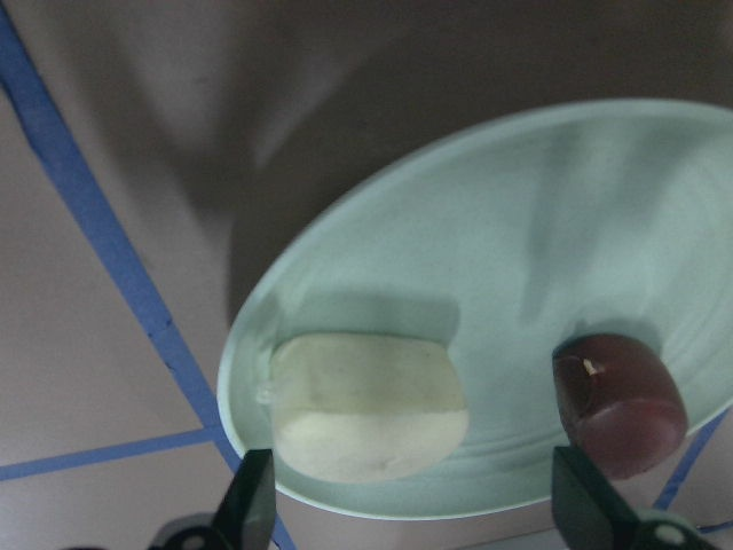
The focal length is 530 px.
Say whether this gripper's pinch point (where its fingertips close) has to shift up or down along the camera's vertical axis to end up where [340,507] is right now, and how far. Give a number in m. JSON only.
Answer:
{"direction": "down", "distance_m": 0.037}

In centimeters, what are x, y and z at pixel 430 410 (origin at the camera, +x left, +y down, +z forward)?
(-1.8, 4.2, 16.2)

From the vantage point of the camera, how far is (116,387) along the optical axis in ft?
0.611

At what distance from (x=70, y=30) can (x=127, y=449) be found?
16.3cm

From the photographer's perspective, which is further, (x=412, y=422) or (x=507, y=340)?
(x=507, y=340)

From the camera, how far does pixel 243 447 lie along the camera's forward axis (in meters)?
0.175

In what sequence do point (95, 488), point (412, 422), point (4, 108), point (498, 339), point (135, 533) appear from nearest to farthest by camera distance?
point (4, 108) → point (412, 422) → point (498, 339) → point (95, 488) → point (135, 533)

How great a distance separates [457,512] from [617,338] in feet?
0.353

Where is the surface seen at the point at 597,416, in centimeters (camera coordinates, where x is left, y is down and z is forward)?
(-7.7, 4.9, 18.1)

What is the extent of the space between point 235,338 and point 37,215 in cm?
6.0

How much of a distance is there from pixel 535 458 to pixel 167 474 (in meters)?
0.165

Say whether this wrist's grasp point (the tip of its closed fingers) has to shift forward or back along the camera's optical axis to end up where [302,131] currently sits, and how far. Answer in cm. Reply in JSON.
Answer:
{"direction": "back", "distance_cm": 2.8}

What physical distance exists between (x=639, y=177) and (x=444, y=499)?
0.163 metres

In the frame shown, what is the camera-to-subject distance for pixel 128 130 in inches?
4.94

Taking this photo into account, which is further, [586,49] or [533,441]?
[533,441]

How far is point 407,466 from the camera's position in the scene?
172mm

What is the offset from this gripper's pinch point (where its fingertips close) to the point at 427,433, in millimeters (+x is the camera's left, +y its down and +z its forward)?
(-6, -9, 3)

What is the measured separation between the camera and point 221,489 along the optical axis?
0.246 m

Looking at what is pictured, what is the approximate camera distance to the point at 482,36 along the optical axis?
0.404 ft

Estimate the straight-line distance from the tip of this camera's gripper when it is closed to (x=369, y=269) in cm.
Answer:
6.1

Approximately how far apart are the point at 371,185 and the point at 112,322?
101mm

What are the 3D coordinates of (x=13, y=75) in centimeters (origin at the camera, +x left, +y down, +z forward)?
(7.7, -4.3, 11.3)

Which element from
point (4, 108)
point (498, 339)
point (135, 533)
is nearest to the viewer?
point (4, 108)

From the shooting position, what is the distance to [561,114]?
0.112 metres

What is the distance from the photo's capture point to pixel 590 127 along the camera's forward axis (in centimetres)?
13.1

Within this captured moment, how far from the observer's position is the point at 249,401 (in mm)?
168

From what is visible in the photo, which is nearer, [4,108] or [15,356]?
[4,108]
